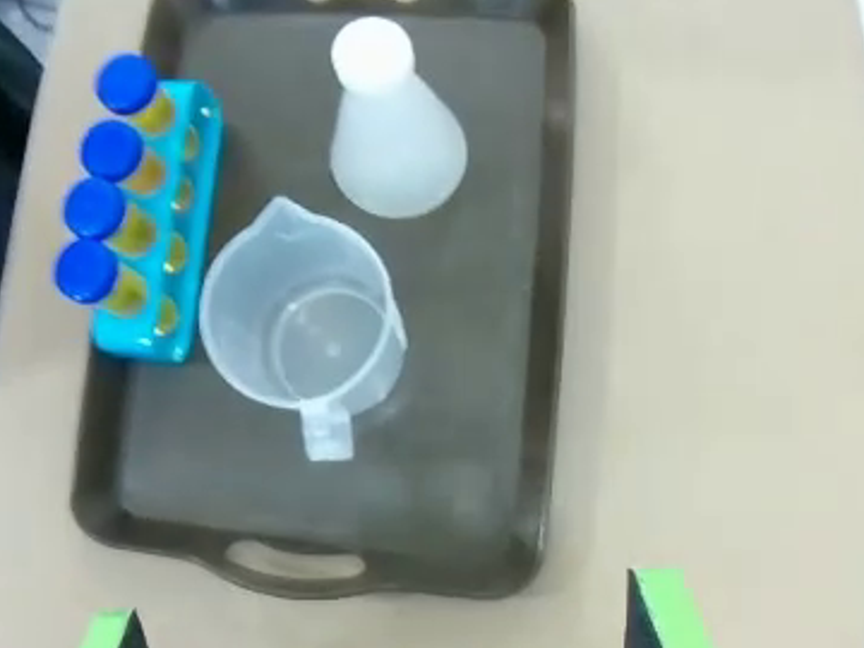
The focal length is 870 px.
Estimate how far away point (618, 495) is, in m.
0.489
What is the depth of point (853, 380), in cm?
46.8
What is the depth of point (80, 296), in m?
0.448
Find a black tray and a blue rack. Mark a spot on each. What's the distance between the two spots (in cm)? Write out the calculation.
Black tray: pixel (190, 471), depth ~ 53.8 cm
Blue rack: pixel (116, 334), depth ~ 50.3 cm
Difference across the image ~ 9.3 cm
Depth difference = 53.8 - 50.3 = 3.5 cm
Straight-line distance = sqrt(difference across the image**2 + depth difference**2) = sqrt(9.3**2 + 3.5**2) = 9.9 cm
